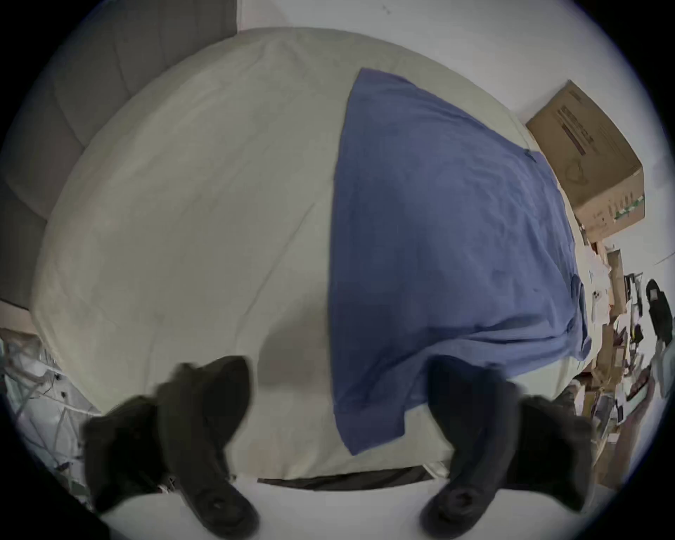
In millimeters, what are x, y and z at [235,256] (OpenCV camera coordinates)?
(-69, -10, 123)

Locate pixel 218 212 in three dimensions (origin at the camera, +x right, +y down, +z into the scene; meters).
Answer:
(-0.088, -0.043, 0.126)

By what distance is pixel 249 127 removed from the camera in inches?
5.92

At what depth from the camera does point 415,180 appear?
0.186m

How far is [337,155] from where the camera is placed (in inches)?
6.29

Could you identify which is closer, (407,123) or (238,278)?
(238,278)

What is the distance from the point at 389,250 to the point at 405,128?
0.583 ft

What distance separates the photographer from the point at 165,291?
0.108 m

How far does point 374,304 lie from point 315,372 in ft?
0.227

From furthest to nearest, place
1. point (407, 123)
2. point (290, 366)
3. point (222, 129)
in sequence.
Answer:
point (407, 123) > point (222, 129) > point (290, 366)

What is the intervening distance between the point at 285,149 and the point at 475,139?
0.322 m

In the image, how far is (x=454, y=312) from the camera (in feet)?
0.551

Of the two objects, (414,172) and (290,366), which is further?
(414,172)

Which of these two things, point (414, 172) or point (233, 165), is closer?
point (233, 165)

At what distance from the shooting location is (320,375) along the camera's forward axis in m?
0.120

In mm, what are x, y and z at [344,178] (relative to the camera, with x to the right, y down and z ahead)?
(5, -78, 158)

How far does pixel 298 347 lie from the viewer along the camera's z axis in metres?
0.121

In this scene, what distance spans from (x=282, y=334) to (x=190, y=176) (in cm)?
15.1

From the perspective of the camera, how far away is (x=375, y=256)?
0.539 feet

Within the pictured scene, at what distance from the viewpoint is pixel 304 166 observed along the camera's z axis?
149 mm

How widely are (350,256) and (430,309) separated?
8.6cm

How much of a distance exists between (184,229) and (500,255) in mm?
315

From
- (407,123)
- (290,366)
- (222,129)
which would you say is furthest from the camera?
(407,123)
